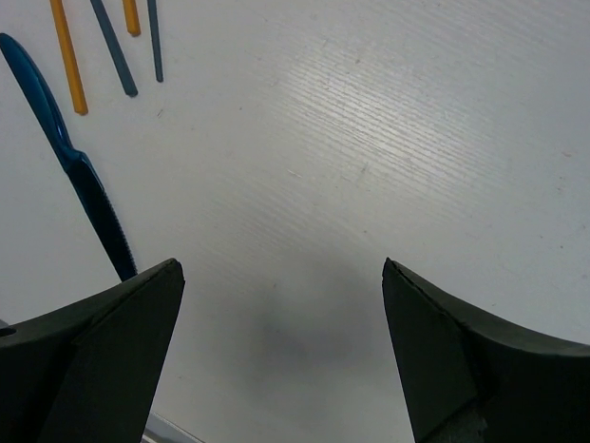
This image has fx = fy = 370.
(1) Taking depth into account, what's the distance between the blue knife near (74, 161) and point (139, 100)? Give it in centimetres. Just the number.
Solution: 6.6
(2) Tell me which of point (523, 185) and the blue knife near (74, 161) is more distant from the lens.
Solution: blue knife near (74, 161)
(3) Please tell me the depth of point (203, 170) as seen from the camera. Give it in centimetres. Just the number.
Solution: 26.0
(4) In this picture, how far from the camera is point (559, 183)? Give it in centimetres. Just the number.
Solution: 22.9
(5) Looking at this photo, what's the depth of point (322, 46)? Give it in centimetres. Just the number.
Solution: 24.3
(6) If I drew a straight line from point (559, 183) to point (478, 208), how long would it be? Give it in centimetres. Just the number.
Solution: 5.0
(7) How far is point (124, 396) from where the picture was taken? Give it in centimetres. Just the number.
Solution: 10.0
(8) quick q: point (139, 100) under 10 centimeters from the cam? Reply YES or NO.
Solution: NO
